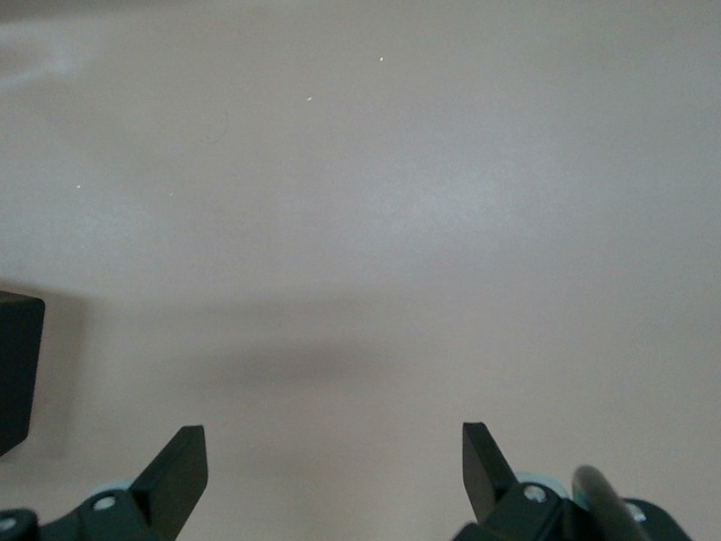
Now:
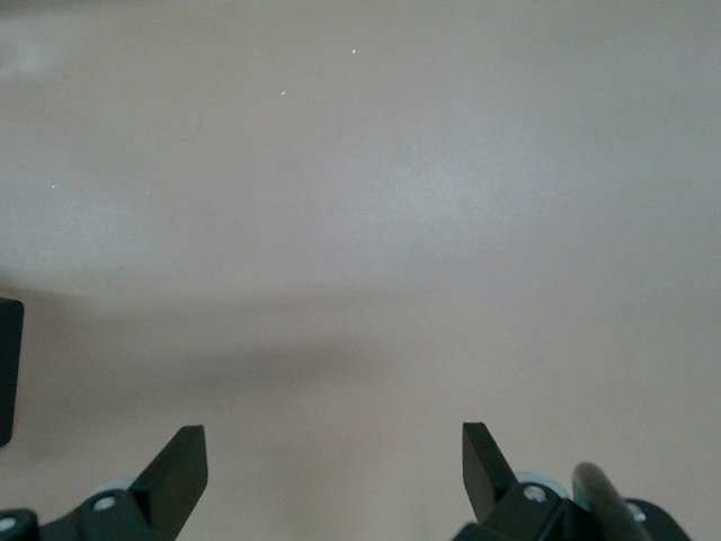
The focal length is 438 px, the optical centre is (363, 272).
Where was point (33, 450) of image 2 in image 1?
[48, 449]
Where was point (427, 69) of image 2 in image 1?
[454, 78]
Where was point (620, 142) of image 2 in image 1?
[648, 156]
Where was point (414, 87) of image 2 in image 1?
[440, 96]
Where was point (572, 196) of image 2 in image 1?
[598, 209]
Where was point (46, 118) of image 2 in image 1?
[75, 119]
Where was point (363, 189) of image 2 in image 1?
[386, 197]
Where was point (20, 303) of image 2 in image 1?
[42, 302]
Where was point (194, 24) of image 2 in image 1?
[223, 29]
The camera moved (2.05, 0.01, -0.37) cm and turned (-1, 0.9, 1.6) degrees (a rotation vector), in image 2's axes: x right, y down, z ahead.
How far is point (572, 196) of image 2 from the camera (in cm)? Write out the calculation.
Same point in image 1: (598, 209)
Lens distortion: small
Corrected for the turn = (598, 209) rotated by (1, -0.9, -1.6) degrees = (588, 195)
Parallax in x = 588 - 572 = 16 px
Pixels from centre = 588 - 363 = 225 px
Depth = (focal length · move right - pixels from centre · move ahead) / parallax = (438 · 2.05 - 225 · (-0.37)) / 16 = (897.9 - (-83.25)) / 16 = 981.15 / 16 = 61.3 cm
